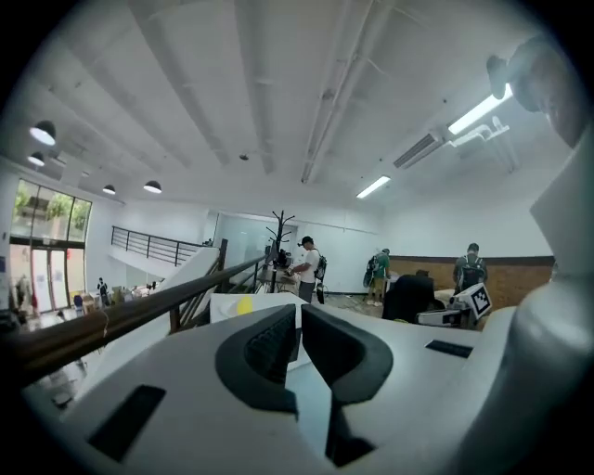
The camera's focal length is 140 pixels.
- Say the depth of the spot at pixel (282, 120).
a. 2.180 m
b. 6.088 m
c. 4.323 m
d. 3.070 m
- a
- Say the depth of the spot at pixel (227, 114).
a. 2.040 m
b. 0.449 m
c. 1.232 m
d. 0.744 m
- a
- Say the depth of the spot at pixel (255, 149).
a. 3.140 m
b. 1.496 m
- a
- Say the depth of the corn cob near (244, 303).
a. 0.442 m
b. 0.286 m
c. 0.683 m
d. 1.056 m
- a
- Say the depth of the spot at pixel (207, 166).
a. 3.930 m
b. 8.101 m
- a
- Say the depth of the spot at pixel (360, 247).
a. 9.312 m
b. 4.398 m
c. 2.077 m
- b
